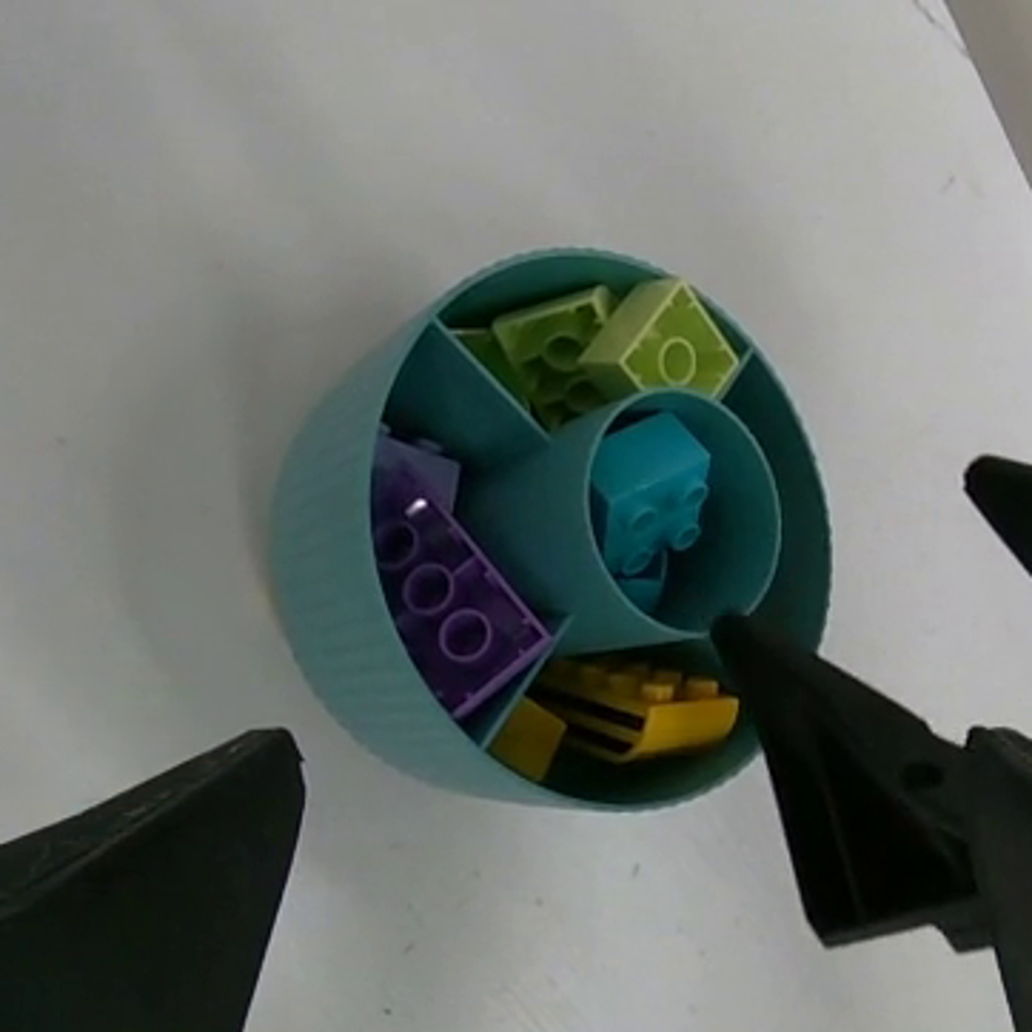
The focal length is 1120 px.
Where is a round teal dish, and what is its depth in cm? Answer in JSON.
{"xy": [332, 600], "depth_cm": 27.2}
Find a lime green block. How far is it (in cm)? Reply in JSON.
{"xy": [662, 343], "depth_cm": 30.1}
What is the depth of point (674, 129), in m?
0.443
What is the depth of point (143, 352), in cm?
31.2
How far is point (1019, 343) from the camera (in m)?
0.577
